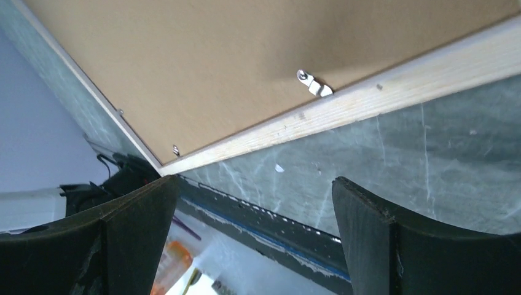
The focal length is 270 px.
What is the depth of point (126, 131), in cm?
41.6
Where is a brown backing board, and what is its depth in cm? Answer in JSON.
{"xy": [192, 62], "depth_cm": 21.7}
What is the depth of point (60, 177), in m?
0.703
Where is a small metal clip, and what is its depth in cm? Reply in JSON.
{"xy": [319, 88], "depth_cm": 15.7}
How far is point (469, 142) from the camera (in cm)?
12.4
